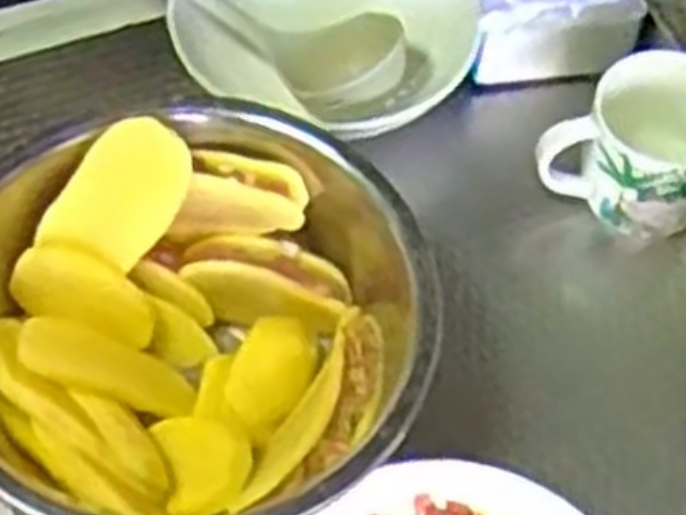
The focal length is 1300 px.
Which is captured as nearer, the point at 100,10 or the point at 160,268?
the point at 160,268

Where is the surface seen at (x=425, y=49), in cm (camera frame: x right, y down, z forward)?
(4.9, -12.4, 76.9)

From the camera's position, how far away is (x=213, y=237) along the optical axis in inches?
26.02

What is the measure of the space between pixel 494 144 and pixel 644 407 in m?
0.191

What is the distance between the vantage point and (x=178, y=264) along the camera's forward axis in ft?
2.186

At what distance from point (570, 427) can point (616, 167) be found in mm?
138

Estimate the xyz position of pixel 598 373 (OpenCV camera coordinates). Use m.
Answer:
(0.137, 0.062, 0.703)

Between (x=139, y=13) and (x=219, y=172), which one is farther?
(x=139, y=13)

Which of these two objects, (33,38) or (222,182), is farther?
(33,38)

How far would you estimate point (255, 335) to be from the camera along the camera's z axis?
66.1 centimetres

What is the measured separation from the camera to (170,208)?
2.089ft

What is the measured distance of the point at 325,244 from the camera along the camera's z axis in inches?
27.13

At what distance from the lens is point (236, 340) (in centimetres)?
68.0

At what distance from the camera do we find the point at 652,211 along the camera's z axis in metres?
0.706

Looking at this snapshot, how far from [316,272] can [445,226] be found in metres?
0.135

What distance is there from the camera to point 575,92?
0.779 m

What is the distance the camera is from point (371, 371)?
2.077 feet

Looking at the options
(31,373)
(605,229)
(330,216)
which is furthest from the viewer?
(605,229)

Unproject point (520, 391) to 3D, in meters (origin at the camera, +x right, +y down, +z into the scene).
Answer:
(0.094, 0.070, 0.694)

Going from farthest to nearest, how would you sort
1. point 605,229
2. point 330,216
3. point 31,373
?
point 605,229, point 330,216, point 31,373

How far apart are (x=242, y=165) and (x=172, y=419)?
129 millimetres

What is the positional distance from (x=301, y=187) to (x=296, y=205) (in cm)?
1.3

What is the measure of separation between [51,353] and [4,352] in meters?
0.022
